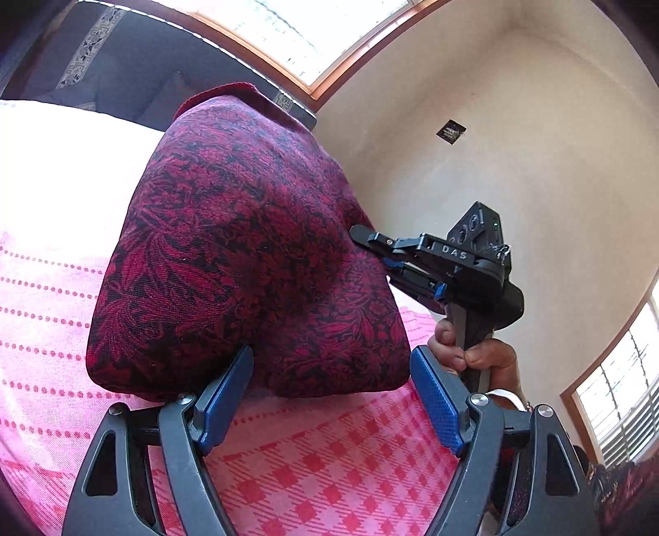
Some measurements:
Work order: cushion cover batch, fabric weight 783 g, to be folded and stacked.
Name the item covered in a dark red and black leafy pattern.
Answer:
A cushion or folded fabric item
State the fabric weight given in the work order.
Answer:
783 g
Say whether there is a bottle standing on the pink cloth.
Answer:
No, there is no bottle on the pink cloth.
Is the gap between the camera and the pink checked cloth @ (x=330, y=466) smaller than 0.074 m? Return JSON.
Answer:
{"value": false}
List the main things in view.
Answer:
Patterned cushion, pink cloth, grippers, hand, windows, wall
